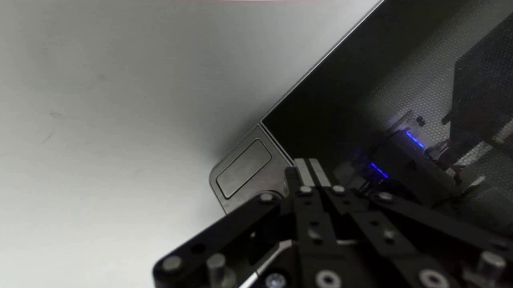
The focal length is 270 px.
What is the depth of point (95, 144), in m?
0.204
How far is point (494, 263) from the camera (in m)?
0.081
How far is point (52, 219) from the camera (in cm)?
23.3
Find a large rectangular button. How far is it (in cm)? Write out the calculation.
Pixel: (243, 169)
Endpoints: (221, 189), (265, 147)
Size in the image = sqrt((265 - 221)^2 + (189 - 147)^2) = 61 px
Real size ≈ 5.9 cm
Depth = focal length * real size / size in the image = 270 * 5.9 / 61 = 26.1 cm
